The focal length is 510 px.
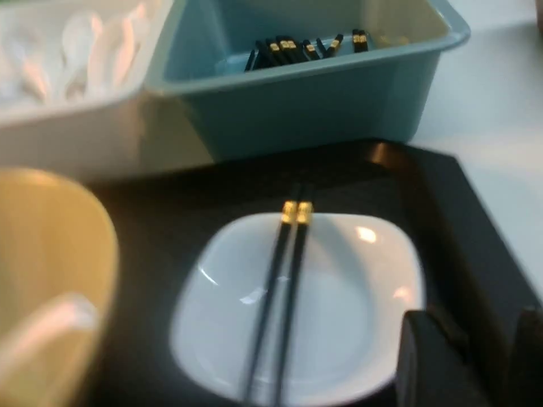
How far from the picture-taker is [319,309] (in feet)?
0.943

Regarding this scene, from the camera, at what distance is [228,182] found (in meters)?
0.407

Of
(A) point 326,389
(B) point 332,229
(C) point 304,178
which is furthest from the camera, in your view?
(C) point 304,178

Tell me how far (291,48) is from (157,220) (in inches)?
10.73

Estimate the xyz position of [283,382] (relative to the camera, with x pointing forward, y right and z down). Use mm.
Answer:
(252, 6, 89)

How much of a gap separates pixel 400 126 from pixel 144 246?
0.216 m

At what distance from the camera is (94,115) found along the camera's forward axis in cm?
37.3

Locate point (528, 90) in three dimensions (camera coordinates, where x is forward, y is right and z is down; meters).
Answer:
(0.450, 0.226, -0.099)

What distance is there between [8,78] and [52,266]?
1.026 feet

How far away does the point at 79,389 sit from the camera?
21.8cm

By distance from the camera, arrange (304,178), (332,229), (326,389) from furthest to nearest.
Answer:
(304,178)
(332,229)
(326,389)

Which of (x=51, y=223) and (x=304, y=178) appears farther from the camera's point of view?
(x=304, y=178)

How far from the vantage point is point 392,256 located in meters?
0.280

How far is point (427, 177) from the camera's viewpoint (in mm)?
322

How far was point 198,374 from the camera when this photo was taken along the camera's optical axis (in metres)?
0.255

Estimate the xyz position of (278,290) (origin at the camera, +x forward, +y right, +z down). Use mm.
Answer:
(301, 4, 51)

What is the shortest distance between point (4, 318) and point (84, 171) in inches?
5.49

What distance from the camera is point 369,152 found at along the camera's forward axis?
394 millimetres

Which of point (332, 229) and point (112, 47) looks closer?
point (332, 229)

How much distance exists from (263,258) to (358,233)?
0.196 ft

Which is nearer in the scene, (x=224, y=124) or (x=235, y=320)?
(x=235, y=320)

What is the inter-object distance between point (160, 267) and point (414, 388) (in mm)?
284

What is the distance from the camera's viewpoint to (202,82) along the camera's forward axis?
350 mm
